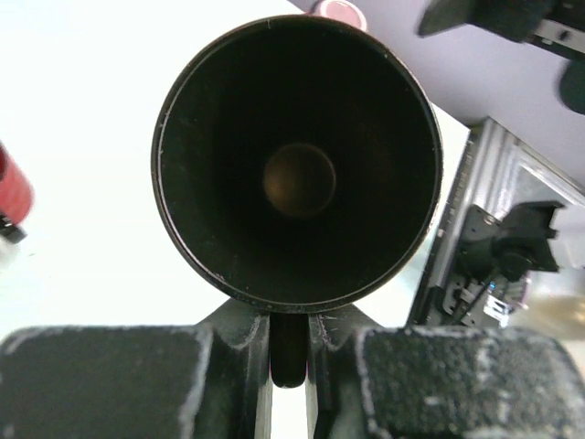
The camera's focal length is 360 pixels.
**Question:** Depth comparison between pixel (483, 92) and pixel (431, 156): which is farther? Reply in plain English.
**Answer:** Of pixel (483, 92) and pixel (431, 156), the one with the larger depth is pixel (483, 92).

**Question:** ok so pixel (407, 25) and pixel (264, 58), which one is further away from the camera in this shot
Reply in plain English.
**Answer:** Between pixel (407, 25) and pixel (264, 58), the greater distance from the camera belongs to pixel (407, 25).

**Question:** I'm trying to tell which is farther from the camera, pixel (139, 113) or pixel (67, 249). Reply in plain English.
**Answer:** Of pixel (139, 113) and pixel (67, 249), the one sitting further away is pixel (139, 113).

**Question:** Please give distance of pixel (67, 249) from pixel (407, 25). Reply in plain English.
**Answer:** A string stretched from pixel (67, 249) to pixel (407, 25) would measure 24.6 in.

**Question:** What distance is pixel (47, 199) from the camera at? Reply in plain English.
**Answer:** The depth of pixel (47, 199) is 15.4 in.

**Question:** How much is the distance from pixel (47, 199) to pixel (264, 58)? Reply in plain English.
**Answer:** A string stretched from pixel (47, 199) to pixel (264, 58) would measure 15.7 in.

